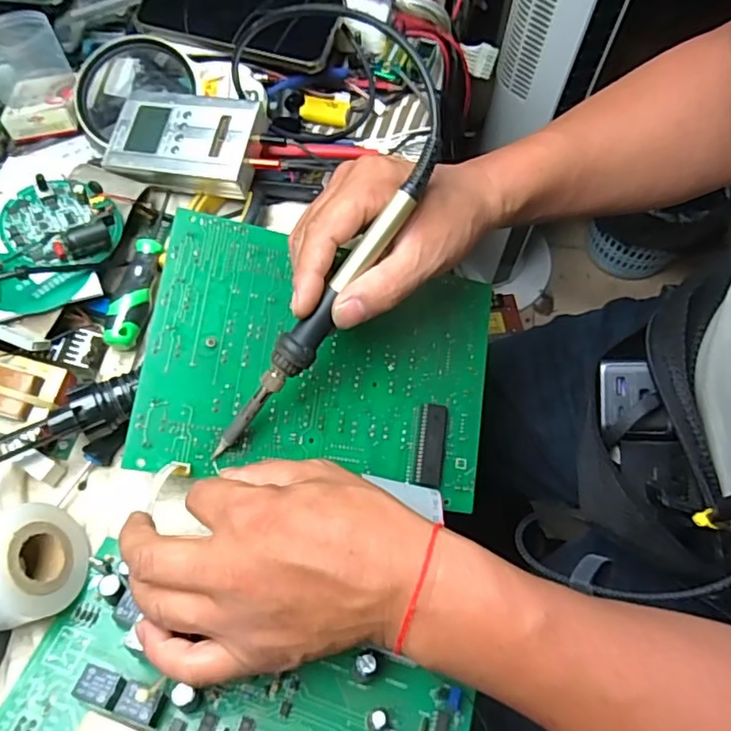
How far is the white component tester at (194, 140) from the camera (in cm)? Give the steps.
Edge pixels: (105, 149), (255, 169)
Physical span: about 10.8 cm
Span in the image = sqrt((255 - 105)^2 + (169 - 149)^2) = 151 px
Focal length: about 580 px
Depth = focal length * physical span / span in the image = 580 * 10.8 / 151 = 41.5 cm
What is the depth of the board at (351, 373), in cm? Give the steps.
Edge pixels: (144, 338), (484, 382)
Physical span: about 21.6 cm
Span in the image = sqrt((484 - 144)^2 + (382 - 338)^2) = 343 px
Depth = focal length * physical span / span in the image = 580 * 21.6 / 343 = 36.5 cm
